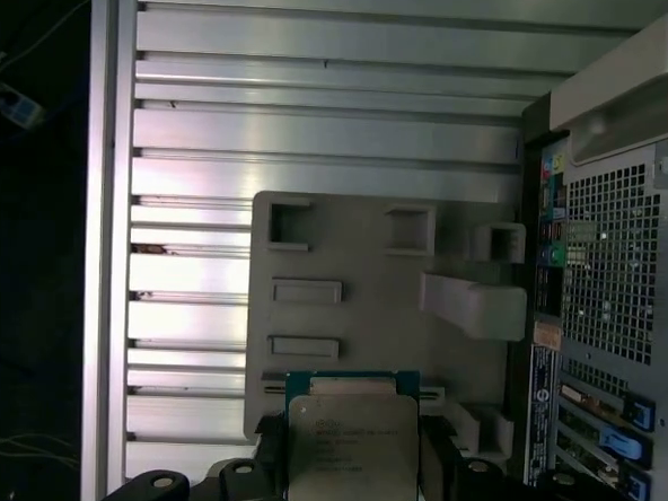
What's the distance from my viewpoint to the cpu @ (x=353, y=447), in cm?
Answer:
13.9 cm.
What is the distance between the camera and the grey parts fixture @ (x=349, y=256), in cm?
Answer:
36.5 cm.
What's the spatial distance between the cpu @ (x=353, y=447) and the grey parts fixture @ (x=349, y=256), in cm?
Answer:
23.4 cm.
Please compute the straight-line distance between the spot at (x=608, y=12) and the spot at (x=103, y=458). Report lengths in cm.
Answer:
56.3 cm.
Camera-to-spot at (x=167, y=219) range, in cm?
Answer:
36.6 cm.
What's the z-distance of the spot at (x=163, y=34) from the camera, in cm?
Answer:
36.3 cm.
